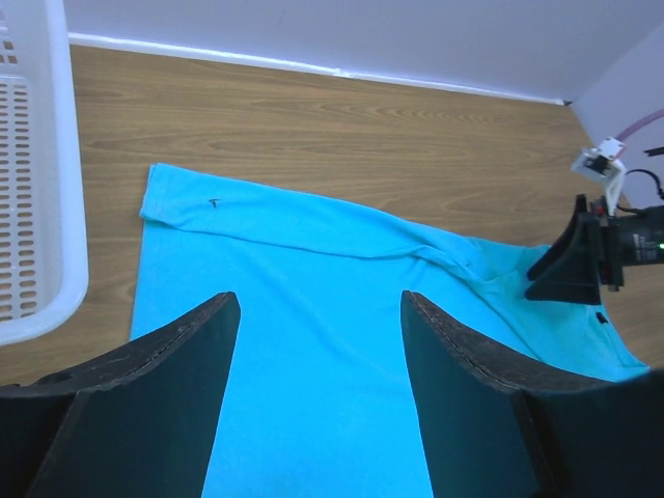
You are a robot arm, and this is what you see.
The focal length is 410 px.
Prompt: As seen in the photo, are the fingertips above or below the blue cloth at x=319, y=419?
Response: Above.

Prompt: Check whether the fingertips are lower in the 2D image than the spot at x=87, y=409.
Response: No.

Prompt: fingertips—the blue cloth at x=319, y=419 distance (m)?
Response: 0.262 m.

